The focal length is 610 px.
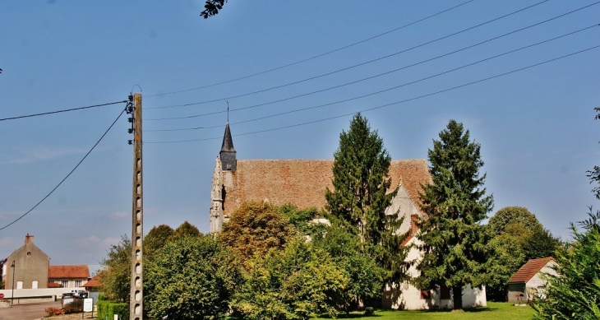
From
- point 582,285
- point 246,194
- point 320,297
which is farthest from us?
point 246,194

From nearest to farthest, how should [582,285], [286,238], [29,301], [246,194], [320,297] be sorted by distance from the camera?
[582,285], [320,297], [286,238], [246,194], [29,301]

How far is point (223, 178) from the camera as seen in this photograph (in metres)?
50.4

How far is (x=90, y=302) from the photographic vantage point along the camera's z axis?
30.5 m

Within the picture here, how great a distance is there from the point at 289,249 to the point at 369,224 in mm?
12892

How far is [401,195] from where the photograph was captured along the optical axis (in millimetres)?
46531

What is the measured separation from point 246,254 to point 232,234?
6.43 feet

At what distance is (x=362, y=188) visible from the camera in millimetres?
42219

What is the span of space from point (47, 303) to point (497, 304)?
43.3 metres

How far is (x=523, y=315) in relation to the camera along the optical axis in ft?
99.3

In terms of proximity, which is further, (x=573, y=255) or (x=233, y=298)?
(x=233, y=298)

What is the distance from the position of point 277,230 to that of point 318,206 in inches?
378

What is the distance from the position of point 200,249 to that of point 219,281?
1.76 m

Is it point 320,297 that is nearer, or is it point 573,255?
point 573,255

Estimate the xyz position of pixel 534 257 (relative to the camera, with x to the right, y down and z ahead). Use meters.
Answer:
(22.03, 9.18, 57.31)

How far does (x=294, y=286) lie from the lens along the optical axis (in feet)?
89.9

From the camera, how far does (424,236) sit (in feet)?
128

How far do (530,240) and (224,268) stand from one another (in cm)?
3900

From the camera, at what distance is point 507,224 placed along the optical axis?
255ft

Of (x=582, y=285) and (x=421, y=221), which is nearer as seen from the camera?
(x=582, y=285)

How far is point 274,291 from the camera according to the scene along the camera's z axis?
89.4ft

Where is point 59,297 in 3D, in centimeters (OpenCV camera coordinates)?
(-2779, 1587, 7056)

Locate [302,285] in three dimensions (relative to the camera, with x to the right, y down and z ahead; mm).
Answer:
(129, 5620, 27281)
